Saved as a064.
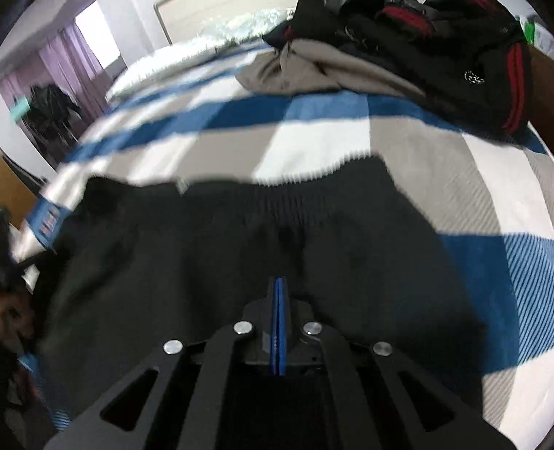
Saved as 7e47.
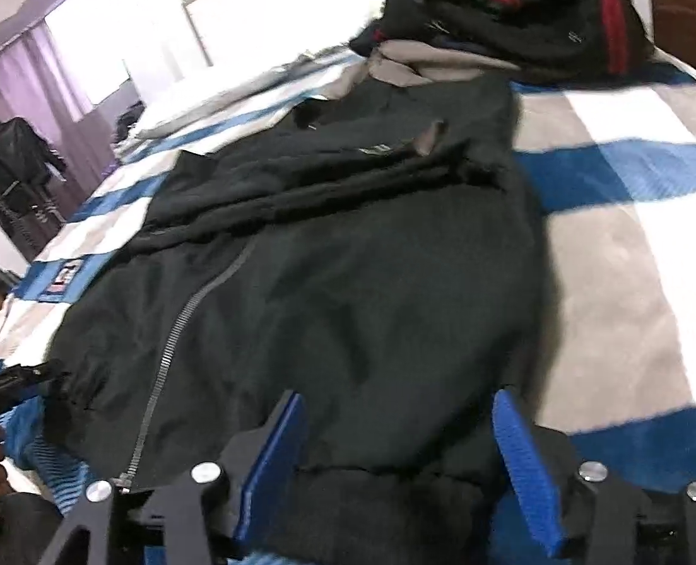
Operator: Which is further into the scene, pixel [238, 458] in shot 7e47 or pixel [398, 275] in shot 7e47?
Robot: Seen from the camera, of pixel [238, 458] in shot 7e47 and pixel [398, 275] in shot 7e47 the further one is pixel [398, 275] in shot 7e47.
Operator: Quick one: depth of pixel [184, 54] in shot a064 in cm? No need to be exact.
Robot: The depth at pixel [184, 54] in shot a064 is 82 centimeters.
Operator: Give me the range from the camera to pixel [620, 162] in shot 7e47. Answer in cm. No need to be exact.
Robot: Measured from the camera, pixel [620, 162] in shot 7e47 is 30 centimeters away.
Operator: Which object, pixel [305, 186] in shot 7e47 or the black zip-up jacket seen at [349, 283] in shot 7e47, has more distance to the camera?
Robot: Depth comparison of pixel [305, 186] in shot 7e47 and the black zip-up jacket seen at [349, 283] in shot 7e47: the farther is pixel [305, 186] in shot 7e47.
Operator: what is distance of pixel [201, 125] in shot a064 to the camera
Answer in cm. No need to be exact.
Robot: The distance between the lens and pixel [201, 125] in shot a064 is 42 centimeters.
